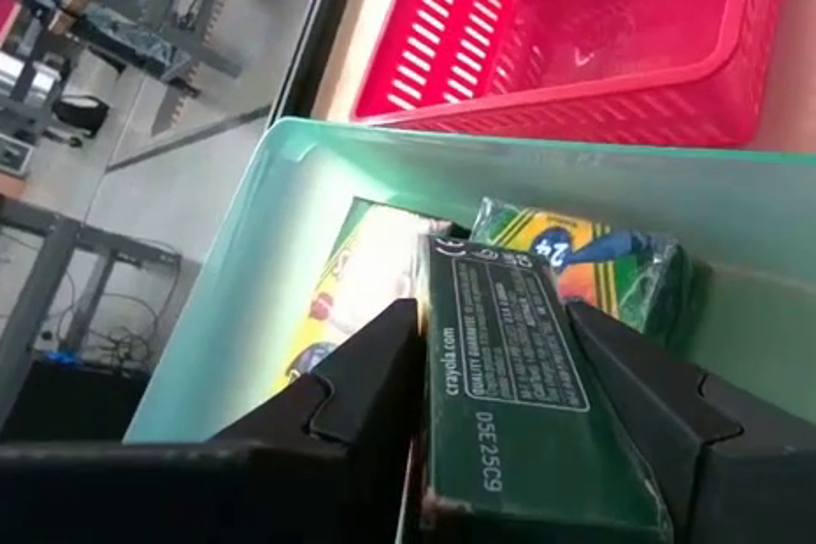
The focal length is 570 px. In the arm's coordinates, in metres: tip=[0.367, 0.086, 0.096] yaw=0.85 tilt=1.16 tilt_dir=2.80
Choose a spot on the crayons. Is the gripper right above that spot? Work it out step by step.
Crayons: pixel (588, 264)
Spot straight below the gripper: (500, 331)
Gap right in the picture ≈ 0.000 m
Gap up in the picture ≈ 0.041 m
Picture right, in the arm's axes = (cos(yaw), sin(yaw)) = (cos(0.85), sin(0.85)) = (0.660, 0.751)
Picture up, in the arm's axes = (-sin(yaw), cos(yaw)) = (-0.751, 0.660)
Move = gap right × picture right + gap up × picture up = 0.000 × (0.660, 0.751) + 0.041 × (-0.751, 0.660) = (-0.031, 0.027) m
Goal = tip + move = (0.367, 0.086) + (-0.031, 0.027) = (0.336, 0.113) m
Length of the move = √((-0.031)² + 0.027²) = 0.041 m
Lined up (within 0.02 m)? 0.041 ≥ 0.02, so no
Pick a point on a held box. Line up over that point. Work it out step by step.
Held box: pixel (501, 390)
Spot straight below the gripper: (500, 331)
Gap right in the picture ≈ 0.012 m
Gap up in the picture ≈ -0.021 m
Picture right, in the arm's axes = (cos(yaw), sin(yaw)) = (cos(0.85), sin(0.85)) = (0.660, 0.751)
Picture up, in the arm's axes = (-sin(yaw), cos(yaw)) = (-0.751, 0.660)
Move = gap right × picture right + gap up × picture up = 0.012 × (0.660, 0.751) + (-0.021) × (-0.751, 0.660) = (0.024, -0.005) m
Goal = tip + move = (0.367, 0.086) + (0.024, -0.005) = (0.391, 0.081) m
Length of the move = √(0.024² + (-0.005)²) = 0.025 m
Lined up before moving (within 0.02 m)? 0.025 ≥ 0.02, so no
